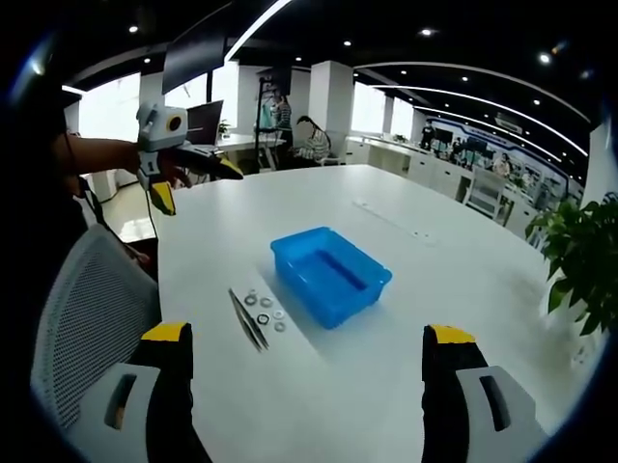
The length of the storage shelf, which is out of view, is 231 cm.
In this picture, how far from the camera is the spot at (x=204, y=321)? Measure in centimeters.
approximately 24 cm
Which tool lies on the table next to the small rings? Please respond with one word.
Tweezers
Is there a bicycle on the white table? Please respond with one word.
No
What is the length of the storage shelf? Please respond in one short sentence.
The storage shelf is 231 cm long.
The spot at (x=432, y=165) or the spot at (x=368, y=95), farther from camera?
the spot at (x=368, y=95)
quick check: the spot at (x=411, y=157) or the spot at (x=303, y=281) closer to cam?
the spot at (x=303, y=281)
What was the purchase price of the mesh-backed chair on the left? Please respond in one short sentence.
The price of the chair cannot be determined from the photo.
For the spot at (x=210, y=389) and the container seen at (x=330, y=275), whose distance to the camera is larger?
the container seen at (x=330, y=275)
